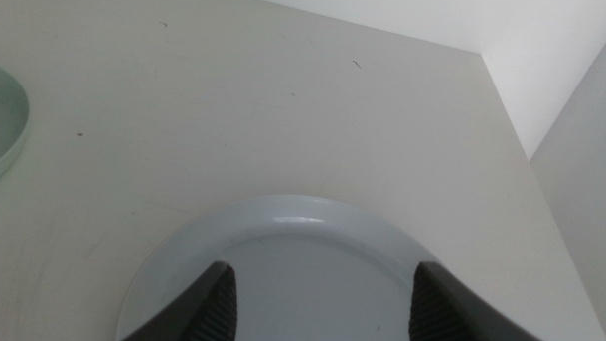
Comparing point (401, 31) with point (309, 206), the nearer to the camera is point (309, 206).
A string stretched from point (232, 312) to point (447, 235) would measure 25.5 centimeters.
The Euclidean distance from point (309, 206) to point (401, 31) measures 39.1 centimeters.
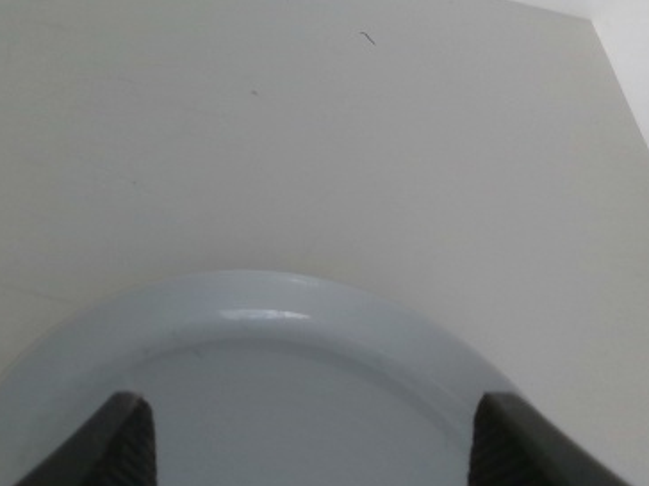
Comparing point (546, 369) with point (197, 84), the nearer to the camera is point (546, 369).
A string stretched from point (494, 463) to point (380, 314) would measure 19.0 centimeters.
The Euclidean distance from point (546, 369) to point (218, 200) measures 15.4 centimeters.
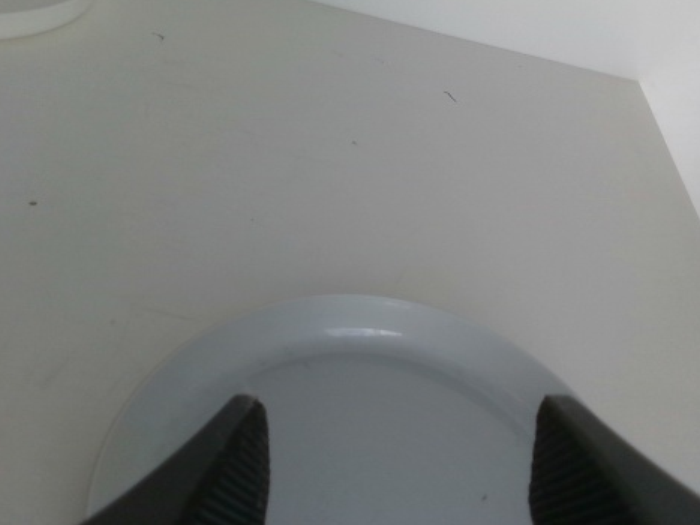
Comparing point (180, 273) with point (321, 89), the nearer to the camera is point (180, 273).
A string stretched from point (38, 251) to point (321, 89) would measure 23.4 centimeters.
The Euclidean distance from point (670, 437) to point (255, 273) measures 20.2 centimeters.
